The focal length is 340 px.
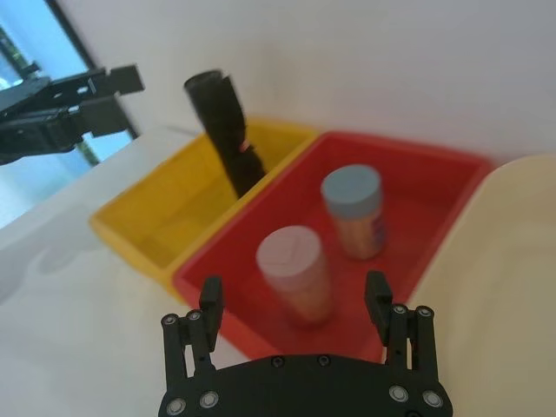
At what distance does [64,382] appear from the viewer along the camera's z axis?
317mm

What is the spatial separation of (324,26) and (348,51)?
1.24 inches

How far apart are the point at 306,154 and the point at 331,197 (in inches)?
3.98

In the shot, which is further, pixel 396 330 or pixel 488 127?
pixel 488 127

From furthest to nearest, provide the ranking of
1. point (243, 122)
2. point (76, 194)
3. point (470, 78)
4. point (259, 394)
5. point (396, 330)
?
point (76, 194) > point (243, 122) > point (470, 78) > point (396, 330) > point (259, 394)

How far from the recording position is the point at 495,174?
24.8 centimetres

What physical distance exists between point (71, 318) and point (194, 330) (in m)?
0.307

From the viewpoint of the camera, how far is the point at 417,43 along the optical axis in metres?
0.259

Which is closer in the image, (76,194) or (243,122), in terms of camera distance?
(243,122)

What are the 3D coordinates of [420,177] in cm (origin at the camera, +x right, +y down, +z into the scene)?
(13.6, -2.9, 31.9)

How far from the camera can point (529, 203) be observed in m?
0.262

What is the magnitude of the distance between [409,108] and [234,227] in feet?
0.621

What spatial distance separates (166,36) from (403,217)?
1.327ft

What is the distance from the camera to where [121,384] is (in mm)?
298

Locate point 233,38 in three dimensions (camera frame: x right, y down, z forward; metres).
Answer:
(-0.049, -0.198, 0.396)

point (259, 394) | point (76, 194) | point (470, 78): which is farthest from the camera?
point (76, 194)

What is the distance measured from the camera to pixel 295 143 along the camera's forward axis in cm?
41.0

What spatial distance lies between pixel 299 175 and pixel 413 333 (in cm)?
23.9

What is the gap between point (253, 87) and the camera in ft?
1.411

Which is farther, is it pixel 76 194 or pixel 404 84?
pixel 76 194

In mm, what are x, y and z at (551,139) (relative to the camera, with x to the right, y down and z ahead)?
(193, -49, 238)

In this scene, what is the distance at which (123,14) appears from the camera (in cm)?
51.5

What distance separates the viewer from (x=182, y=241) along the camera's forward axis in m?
0.424
